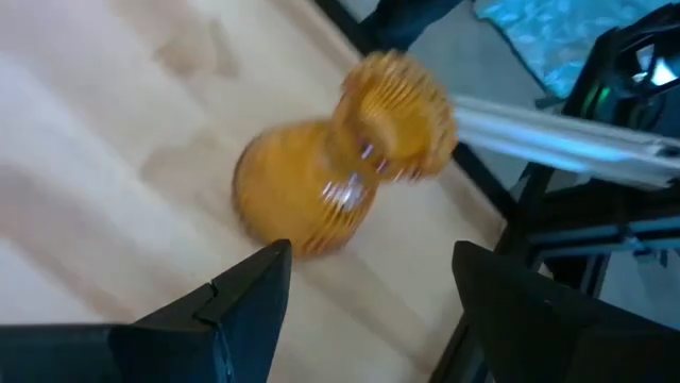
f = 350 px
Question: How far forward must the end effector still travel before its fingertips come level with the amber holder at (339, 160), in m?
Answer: Around 0.021 m.

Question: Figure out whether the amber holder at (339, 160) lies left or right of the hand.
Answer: Left.

